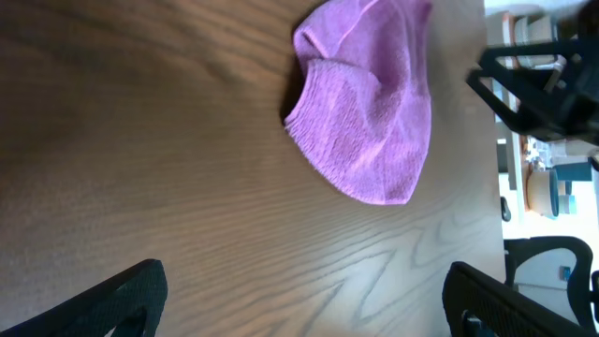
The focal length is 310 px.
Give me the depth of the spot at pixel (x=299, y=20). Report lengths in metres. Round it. approximately 0.27 m
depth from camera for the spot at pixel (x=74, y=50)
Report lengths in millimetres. approximately 145 mm
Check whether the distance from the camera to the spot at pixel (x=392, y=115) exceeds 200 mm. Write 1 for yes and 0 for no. 1
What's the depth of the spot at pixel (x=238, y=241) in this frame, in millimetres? approximately 210 mm
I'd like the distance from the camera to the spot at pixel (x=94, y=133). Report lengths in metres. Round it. approximately 0.15 m
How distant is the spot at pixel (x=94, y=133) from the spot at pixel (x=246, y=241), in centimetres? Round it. approximately 11 cm
